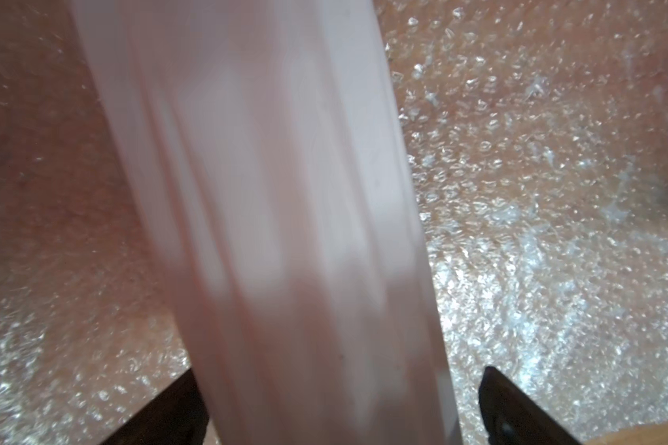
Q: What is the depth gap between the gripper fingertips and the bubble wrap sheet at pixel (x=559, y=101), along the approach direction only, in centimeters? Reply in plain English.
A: Depth-wise, along the approach, the bubble wrap sheet at pixel (x=559, y=101) lies in front of the fingers by 8.5cm.
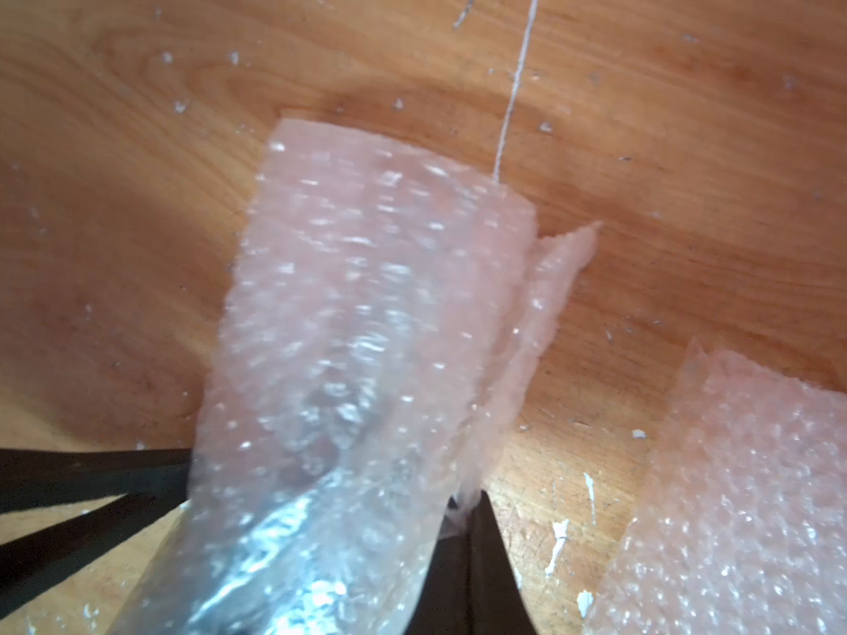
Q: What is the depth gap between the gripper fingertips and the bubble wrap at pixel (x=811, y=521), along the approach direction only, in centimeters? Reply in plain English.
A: Depth-wise, along the approach, the bubble wrap at pixel (x=811, y=521) lies in front of the fingers by 2.1cm.
